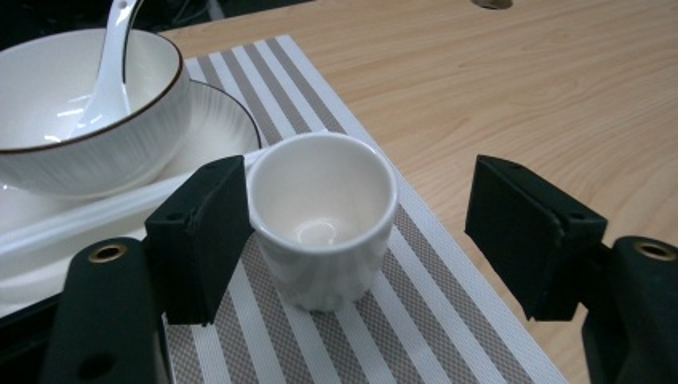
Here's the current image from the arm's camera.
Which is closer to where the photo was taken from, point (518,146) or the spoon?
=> The spoon.
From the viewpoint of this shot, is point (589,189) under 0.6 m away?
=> Yes.
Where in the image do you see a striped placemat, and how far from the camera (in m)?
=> (446,312), 0.178 m
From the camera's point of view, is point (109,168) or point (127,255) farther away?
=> Point (109,168).
